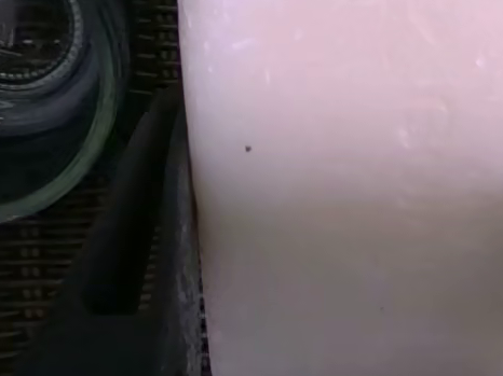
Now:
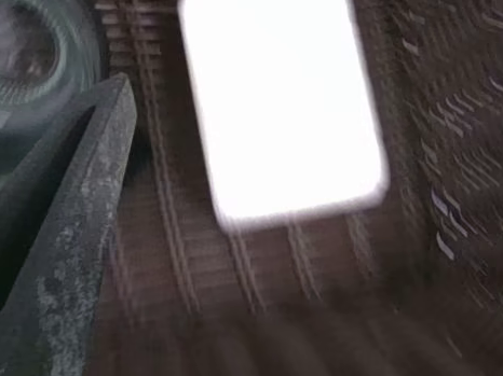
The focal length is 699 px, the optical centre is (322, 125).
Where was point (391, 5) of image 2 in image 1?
hidden
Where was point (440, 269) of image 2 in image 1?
out of view
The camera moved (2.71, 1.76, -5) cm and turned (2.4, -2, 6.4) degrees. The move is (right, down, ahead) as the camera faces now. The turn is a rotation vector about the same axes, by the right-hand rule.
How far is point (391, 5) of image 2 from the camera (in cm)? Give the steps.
Same point in image 1: hidden, so can't triangulate
Depth ≈ 29.6 cm
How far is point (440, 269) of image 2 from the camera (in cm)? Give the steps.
Same point in image 1: out of view, so can't triangulate
Depth ≈ 27.0 cm
